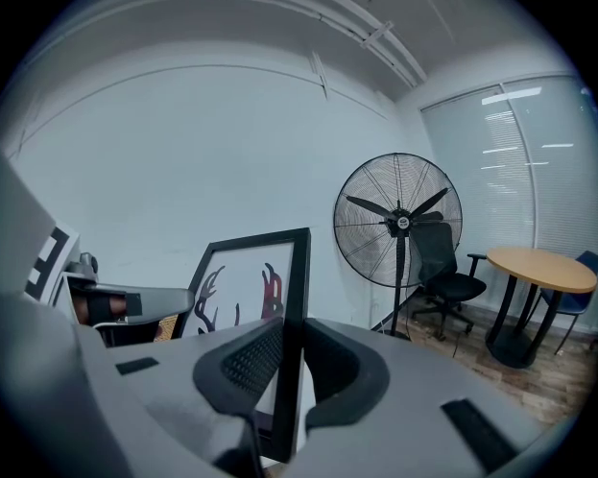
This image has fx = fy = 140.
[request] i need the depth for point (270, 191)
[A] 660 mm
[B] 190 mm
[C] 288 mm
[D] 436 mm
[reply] A
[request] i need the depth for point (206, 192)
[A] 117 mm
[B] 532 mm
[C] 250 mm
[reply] B
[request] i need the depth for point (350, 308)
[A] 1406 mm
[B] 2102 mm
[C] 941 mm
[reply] C
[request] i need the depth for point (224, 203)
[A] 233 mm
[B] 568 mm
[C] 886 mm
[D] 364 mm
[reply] B
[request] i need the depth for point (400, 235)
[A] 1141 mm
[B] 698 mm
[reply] B
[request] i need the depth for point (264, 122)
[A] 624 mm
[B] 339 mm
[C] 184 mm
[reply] A
